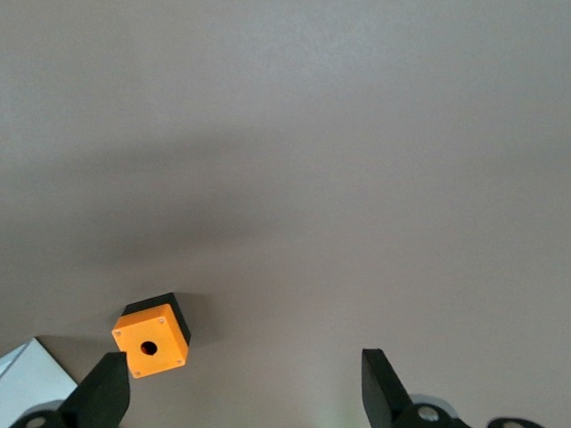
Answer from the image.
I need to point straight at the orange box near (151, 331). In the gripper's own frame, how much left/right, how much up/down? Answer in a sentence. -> The sideways and vertical offset from the gripper's axis to the orange box near (151, 331) is 13.7 cm left and 12.7 cm down.
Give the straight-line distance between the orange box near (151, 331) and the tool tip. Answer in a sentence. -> The orange box is located 37.2 cm from the end effector's fingertips.
